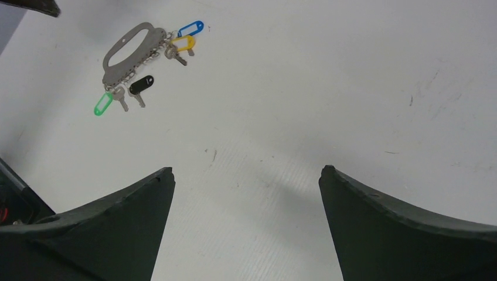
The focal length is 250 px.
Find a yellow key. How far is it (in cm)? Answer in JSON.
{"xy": [183, 42], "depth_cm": 43.0}
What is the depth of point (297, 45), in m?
0.37
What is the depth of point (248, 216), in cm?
33.9
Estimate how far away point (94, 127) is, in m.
0.45
